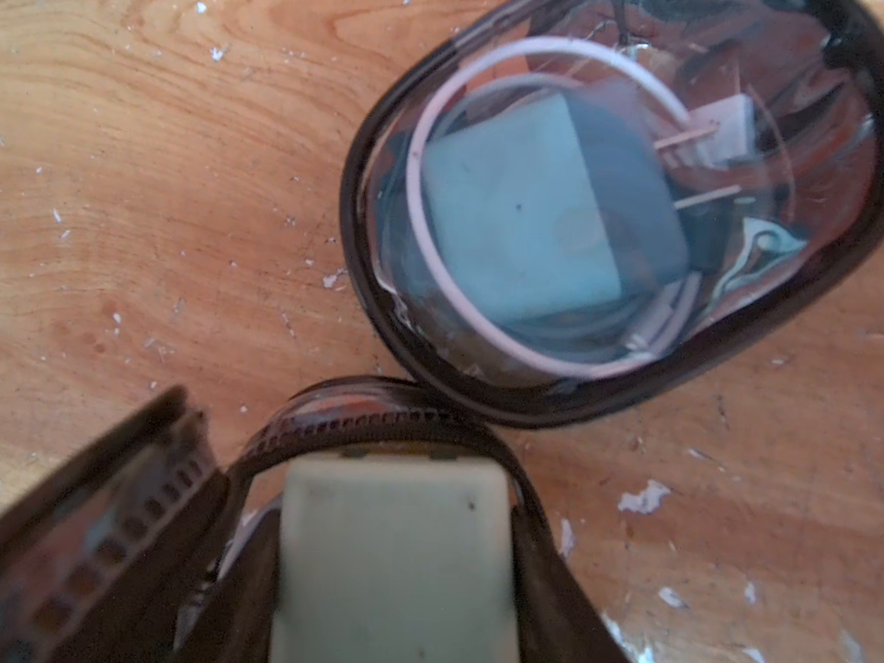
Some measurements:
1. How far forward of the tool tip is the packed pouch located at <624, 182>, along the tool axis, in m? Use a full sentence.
The along-axis distance from the fingertips to the packed pouch located at <624, 182> works out to 0.026 m.
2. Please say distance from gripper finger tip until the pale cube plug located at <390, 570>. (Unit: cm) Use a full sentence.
Distance from the claw tips to the pale cube plug located at <390, 570> is estimated at 1.9 cm.
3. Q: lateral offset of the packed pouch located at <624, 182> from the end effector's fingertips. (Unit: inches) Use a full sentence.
The sideways correction needed to align the end effector with the packed pouch located at <624, 182> is 1.7 in right.
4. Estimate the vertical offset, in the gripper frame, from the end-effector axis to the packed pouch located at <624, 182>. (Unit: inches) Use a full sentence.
The up/down move of the end effector in its own frame that lines it up with the packed pouch located at <624, 182> is 2.4 in up.
